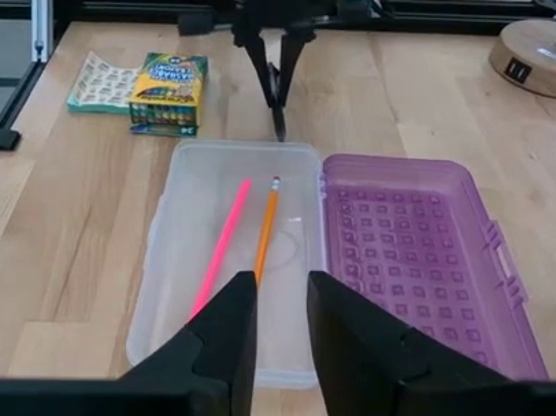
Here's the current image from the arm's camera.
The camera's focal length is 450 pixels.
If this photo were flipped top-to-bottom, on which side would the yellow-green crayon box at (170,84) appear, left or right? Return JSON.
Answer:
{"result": "left"}
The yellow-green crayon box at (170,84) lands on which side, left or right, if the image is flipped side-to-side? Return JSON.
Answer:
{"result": "right"}
